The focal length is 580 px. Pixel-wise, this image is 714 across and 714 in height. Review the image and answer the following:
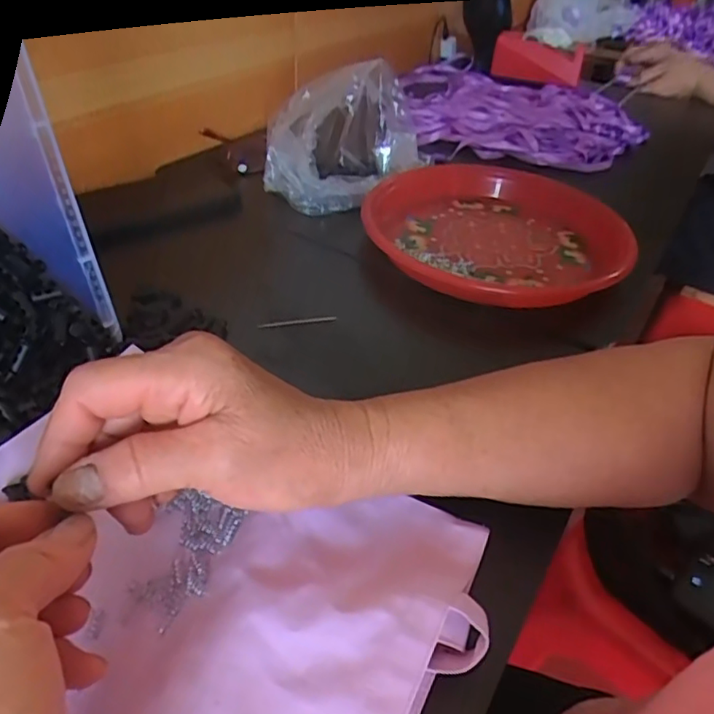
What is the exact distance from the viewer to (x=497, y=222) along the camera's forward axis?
0.575 m

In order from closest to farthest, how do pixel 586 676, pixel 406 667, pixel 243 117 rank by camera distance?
1. pixel 406 667
2. pixel 586 676
3. pixel 243 117

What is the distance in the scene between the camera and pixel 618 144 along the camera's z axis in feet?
2.461

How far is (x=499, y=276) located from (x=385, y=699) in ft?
1.174

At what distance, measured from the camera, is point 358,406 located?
0.848 ft

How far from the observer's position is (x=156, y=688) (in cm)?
22.4

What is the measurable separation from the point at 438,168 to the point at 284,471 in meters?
0.472

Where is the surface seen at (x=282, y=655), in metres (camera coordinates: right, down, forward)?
(-0.030, 0.120, 0.234)

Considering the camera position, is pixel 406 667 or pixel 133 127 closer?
pixel 406 667

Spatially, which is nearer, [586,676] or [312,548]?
[312,548]

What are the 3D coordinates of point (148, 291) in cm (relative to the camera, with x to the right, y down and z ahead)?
(-16.1, -5.1, 45.0)

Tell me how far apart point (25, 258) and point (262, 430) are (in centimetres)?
26.4

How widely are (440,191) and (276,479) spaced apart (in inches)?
17.97

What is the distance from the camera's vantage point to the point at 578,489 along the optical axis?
29.2 cm

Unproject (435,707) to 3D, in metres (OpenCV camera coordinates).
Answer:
(0.035, 0.158, 0.263)

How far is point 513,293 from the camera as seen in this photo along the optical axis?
0.440 meters

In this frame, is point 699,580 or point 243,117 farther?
point 243,117

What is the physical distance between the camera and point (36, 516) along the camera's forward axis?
0.215 m

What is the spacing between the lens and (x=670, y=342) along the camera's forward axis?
334 millimetres

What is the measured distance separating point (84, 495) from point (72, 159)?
1.779 feet

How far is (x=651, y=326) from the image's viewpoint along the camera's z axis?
1144 millimetres

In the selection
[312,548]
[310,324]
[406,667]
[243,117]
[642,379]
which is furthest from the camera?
[243,117]

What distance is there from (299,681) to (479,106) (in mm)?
715
